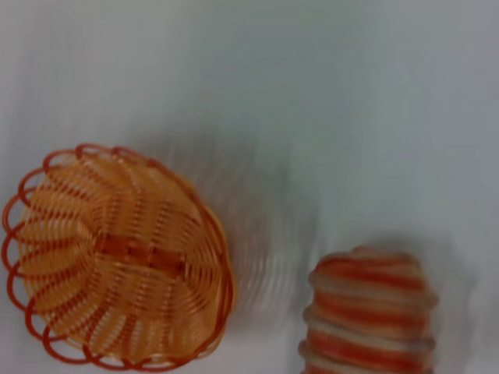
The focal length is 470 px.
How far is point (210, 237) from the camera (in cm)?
29.3
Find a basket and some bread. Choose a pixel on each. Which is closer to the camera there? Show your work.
Basket: at (117, 255), depth: about 33.2 cm
Bread: at (367, 312), depth: about 21.8 cm
Comparison: 21.8 < 33.2
Closer: bread
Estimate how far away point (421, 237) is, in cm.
24.6
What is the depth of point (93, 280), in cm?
33.9
